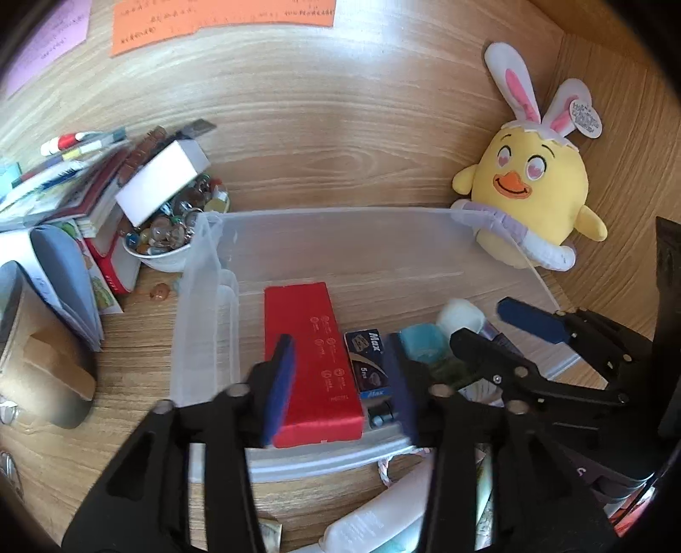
| depth to the surface at column 457, row 134 (m) | 0.273 |
| the surface at column 324, row 398 ↔ the surface at column 372, row 315 distance (m) | 0.094 |
| farther object (the surface at column 372, row 140 | the surface at column 372, row 315) | surface at column 372, row 140 |
| the surface at column 266, row 67 distance to camera (m) | 0.172 |
| further back: the surface at column 409, row 215 or the surface at column 324, row 398 | surface at column 409, row 215 |
